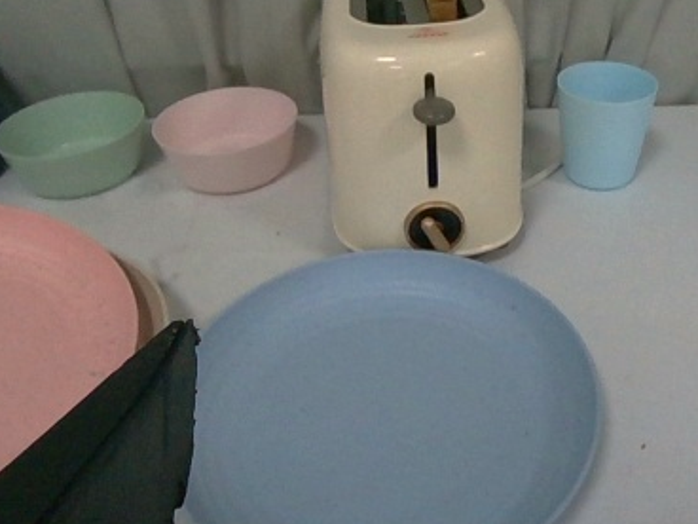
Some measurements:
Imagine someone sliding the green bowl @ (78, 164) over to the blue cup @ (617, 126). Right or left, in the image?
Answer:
right
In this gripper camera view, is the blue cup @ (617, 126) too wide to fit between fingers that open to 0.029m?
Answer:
yes
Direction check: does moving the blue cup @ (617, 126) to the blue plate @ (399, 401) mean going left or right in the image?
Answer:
left
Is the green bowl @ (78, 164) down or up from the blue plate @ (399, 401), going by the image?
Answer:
up
